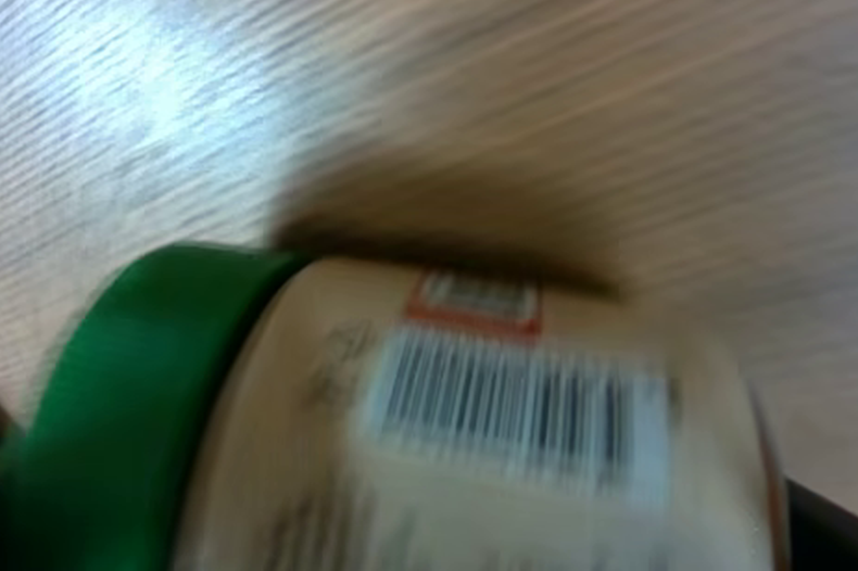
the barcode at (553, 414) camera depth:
0.065 m
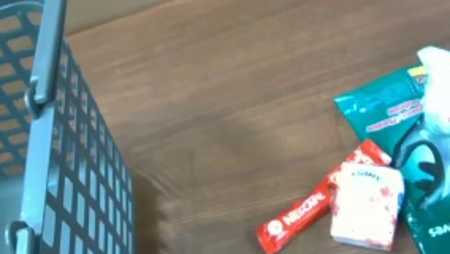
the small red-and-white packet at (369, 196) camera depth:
0.476 m
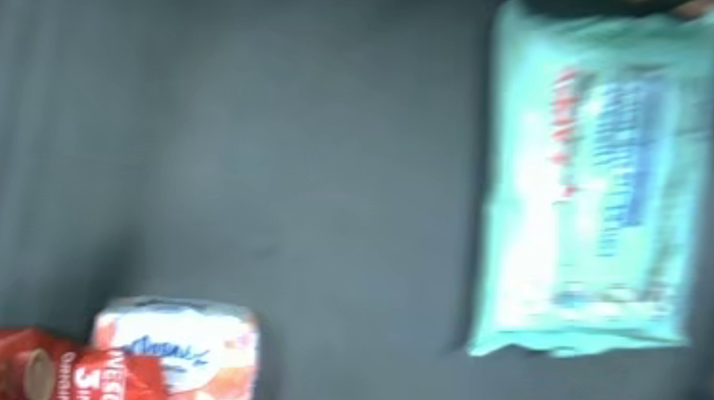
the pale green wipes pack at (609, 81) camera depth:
0.199 m
